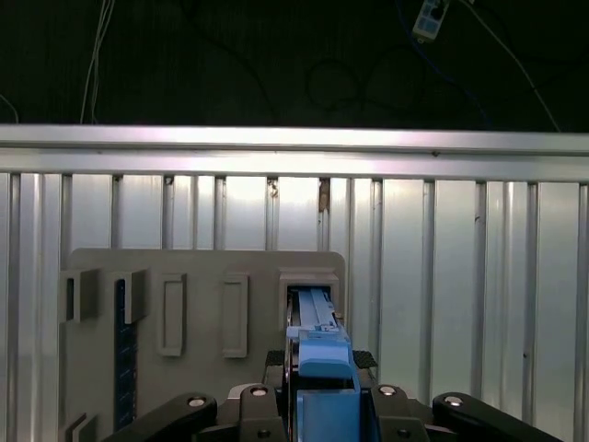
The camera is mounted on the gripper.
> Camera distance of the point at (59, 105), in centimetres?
About 112.1 cm.
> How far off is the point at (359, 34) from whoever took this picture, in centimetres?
About 110.3 cm.
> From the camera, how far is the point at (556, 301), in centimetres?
About 28.0 cm.
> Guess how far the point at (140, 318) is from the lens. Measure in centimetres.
About 26.7 cm.
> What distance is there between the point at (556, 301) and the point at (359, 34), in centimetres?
About 104.4 cm.
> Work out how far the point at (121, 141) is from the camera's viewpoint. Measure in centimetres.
About 27.9 cm.
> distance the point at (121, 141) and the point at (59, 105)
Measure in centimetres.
About 107.7 cm.
